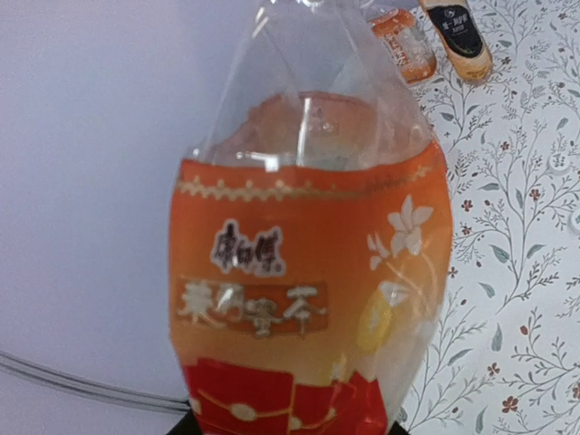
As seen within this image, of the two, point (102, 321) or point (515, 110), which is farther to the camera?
point (102, 321)

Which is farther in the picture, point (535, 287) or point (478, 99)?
point (478, 99)

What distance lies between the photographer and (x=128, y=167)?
1.749 feet

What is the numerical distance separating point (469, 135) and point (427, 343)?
30.3 cm

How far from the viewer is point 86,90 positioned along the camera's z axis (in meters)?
0.462

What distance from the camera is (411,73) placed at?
1.658 feet

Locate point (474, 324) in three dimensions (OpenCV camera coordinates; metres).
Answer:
(0.216, 0.128, 0.295)

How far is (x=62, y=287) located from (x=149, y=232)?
0.213 metres

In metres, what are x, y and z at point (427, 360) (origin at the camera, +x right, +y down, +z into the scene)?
(0.169, 0.176, 0.317)

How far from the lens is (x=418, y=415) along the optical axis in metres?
0.290

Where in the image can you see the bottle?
[308, 271]

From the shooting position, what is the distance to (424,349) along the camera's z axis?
1.065 ft

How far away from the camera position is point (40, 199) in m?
0.441

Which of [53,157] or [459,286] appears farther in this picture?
[53,157]

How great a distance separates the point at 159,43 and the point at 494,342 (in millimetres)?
733

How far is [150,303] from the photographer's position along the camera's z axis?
0.585 metres

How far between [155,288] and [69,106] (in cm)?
40.1

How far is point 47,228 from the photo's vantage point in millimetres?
455
